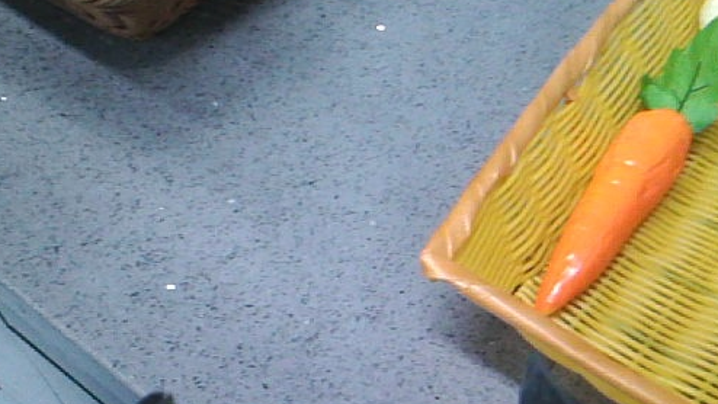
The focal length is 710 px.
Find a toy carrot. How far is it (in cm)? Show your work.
Pixel: (640, 166)
Edges: (607, 150), (668, 190)
Apparent size = sqrt((668 - 607)**2 + (190 - 150)**2) = 73 px
True size ~ 3.6 cm
Distance = focal length * true size / apparent size = 710 * 3.6 / 73 = 35.0 cm
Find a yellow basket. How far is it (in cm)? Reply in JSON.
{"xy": [688, 333], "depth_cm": 35.1}
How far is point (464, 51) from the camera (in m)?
0.48
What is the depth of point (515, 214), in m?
0.34
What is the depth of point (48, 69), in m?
0.46
